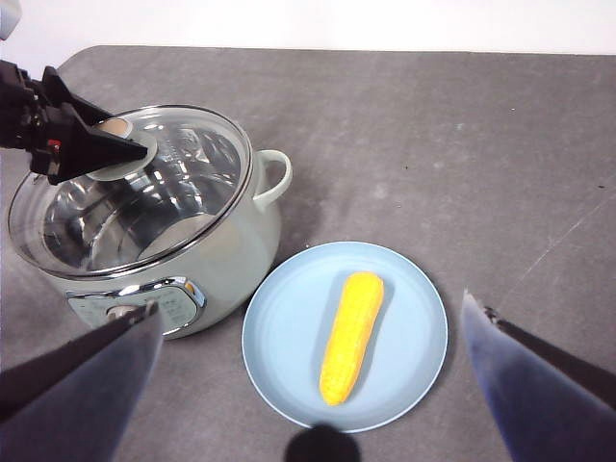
### distance the point at (89, 57) and the plate at (290, 328)
Approx. 827 millimeters.

### Based on this photo, what's the distance between the point at (567, 396) and the point at (436, 122)?
Approx. 581 millimeters.

### Order the point at (208, 186) and the plate at (290, 328) by distance to the camera: which is closest?
The plate at (290, 328).

### Camera distance of the point at (567, 396)?
Approx. 88 millimeters.

### Find the depth of the point at (404, 35).
Approx. 744 millimeters.

### What's the range from the camera to the point at (436, 122)?
Approx. 624 millimeters.

